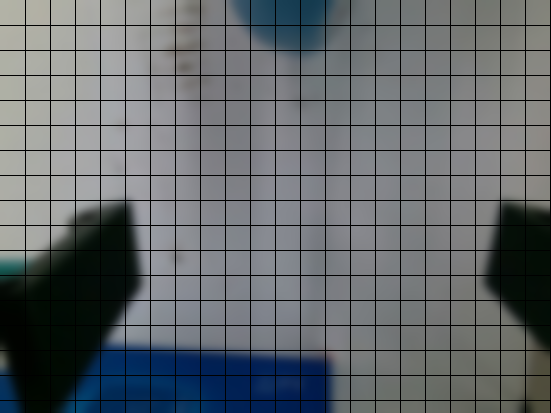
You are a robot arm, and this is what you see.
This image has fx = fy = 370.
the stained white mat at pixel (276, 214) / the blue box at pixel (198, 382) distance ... 13.0 cm
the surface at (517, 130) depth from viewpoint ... 22.8 cm
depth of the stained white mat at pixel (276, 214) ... 25.9 cm
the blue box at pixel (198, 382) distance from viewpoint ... 26.1 cm
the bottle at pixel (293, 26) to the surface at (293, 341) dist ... 21.9 cm
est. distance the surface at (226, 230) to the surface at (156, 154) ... 7.3 cm
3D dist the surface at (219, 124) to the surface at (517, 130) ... 18.8 cm
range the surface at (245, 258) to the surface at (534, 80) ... 21.6 cm
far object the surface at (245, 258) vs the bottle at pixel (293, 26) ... the surface at (245, 258)
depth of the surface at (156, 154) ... 26.1 cm
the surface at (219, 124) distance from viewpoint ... 25.0 cm
